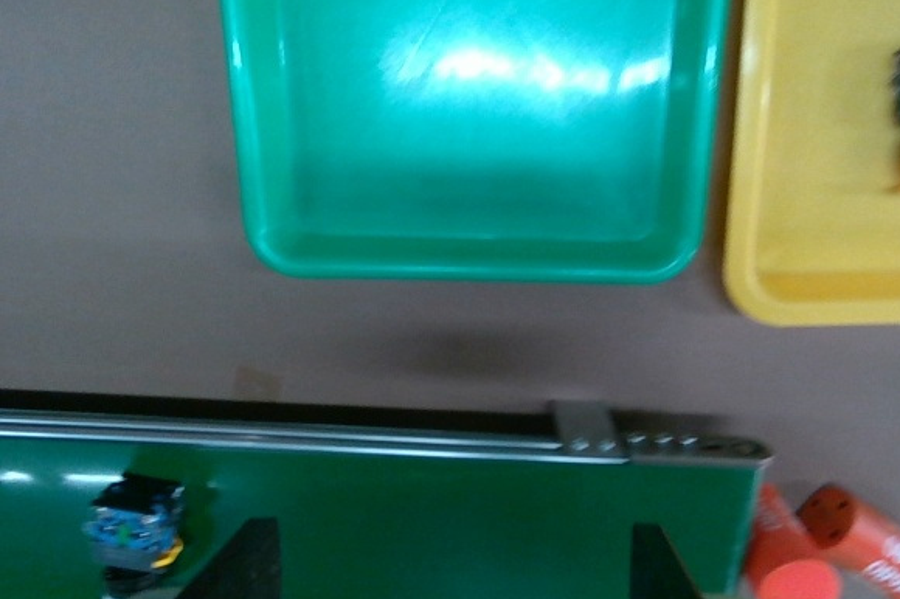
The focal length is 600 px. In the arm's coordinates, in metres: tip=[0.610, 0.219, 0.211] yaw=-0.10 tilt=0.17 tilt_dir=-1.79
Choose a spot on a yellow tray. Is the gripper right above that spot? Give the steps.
Yellow tray: pixel (829, 247)
Spot straight below the gripper: (486, 319)
Offset right in the picture ≈ 0.204 m
Offset up in the picture ≈ 0.045 m
Picture right, in the arm's axes = (cos(yaw), sin(yaw)) = (cos(-0.10), sin(-0.10)) = (0.995, -0.100)
Picture up, in the arm's axes = (-sin(yaw), cos(yaw)) = (0.100, 0.995)
Move = offset right · picture right + offset up · picture up = 0.204 · (0.995, -0.100) + 0.045 · (0.100, 0.995) = (0.207, 0.024) m
Target = tip + move = (0.610, 0.219) + (0.207, 0.024) = (0.817, 0.243) m
Distance to move = √(0.207² + 0.024²) = 0.208 m
Lined up (within 0.02 m)? 0.208 ≥ 0.02, so no
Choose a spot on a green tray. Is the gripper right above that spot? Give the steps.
Green tray: pixel (484, 110)
Spot straight below the gripper: (486, 319)
Offset right in the picture ≈ 0.001 m
Offset up in the picture ≈ 0.121 m
Picture right, in the arm's axes = (cos(yaw), sin(yaw)) = (cos(-0.10), sin(-0.10)) = (0.995, -0.100)
Picture up, in the arm's axes = (-sin(yaw), cos(yaw)) = (0.100, 0.995)
Move = offset right · picture right + offset up · picture up = 0.001 · (0.995, -0.100) + 0.121 · (0.100, 0.995) = (0.013, 0.120) m
Target = tip + move = (0.610, 0.219) + (0.013, 0.120) = (0.623, 0.339) m
Distance to move = √(0.013² + 0.120²) = 0.121 m
Lined up (within 0.02 m)? 0.121 ≥ 0.02, so no
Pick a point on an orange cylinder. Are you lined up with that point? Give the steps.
Orange cylinder: pixel (857, 537)
Spot straight below the gripper: (486, 319)
Offset right in the picture ≈ 0.231 m
Offset up in the picture ≈ -0.134 m
Picture right, in the arm's axes = (cos(yaw), sin(yaw)) = (cos(-0.10), sin(-0.10)) = (0.995, -0.100)
Picture up, in the arm's axes = (-sin(yaw), cos(yaw)) = (0.100, 0.995)
Move = offset right · picture right + offset up · picture up = 0.231 · (0.995, -0.100) + (-0.134) · (0.100, 0.995) = (0.216, -0.156) m
Target = tip + move = (0.610, 0.219) + (0.216, -0.156) = (0.826, 0.063) m
Distance to move = √(0.216² + (-0.156)²) = 0.266 m
Lined up (within 0.02 m)? 0.266 ≥ 0.02, so no
